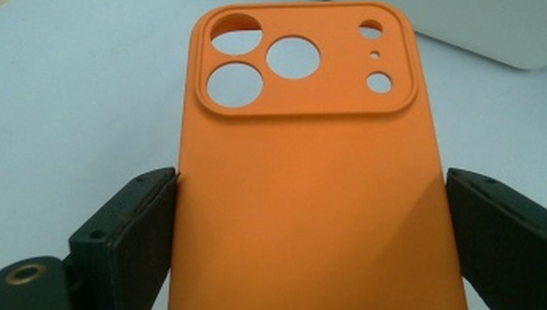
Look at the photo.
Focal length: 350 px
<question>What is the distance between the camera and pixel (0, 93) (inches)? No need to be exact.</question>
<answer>9</answer>
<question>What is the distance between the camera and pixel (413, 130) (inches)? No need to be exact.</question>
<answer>4</answer>
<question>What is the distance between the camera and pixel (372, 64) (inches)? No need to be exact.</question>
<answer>4</answer>
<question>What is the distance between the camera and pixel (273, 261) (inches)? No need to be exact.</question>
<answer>3</answer>
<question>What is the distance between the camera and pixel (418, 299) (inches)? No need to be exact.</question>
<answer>3</answer>
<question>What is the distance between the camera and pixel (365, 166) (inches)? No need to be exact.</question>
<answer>3</answer>
